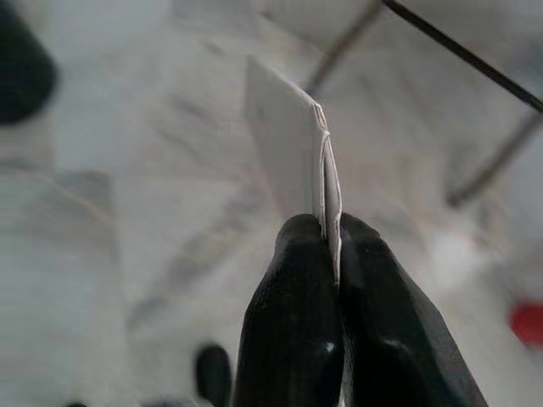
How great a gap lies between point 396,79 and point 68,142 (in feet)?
2.64

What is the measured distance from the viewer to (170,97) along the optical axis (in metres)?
0.82

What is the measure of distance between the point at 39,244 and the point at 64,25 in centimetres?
53.5

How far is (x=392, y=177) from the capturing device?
811 mm

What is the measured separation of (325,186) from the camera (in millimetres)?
80

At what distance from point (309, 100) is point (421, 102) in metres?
0.86

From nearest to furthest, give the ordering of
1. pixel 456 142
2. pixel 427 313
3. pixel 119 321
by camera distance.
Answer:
pixel 427 313
pixel 119 321
pixel 456 142

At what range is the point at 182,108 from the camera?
32.15 inches

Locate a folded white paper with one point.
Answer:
[293, 140]

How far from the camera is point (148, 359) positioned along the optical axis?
0.68 meters

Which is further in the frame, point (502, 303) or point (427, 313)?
point (502, 303)

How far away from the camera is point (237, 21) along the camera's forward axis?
2.805ft

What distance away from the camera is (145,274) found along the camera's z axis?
71.8 centimetres

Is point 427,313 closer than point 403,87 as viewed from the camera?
Yes

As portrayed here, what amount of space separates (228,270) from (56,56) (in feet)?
2.19

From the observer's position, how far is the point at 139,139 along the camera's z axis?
0.81 meters

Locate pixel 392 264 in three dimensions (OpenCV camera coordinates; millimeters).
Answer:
(24, 12, 66)

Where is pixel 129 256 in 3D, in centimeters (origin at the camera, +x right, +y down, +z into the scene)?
(-29.6, 12.0, 73.2)
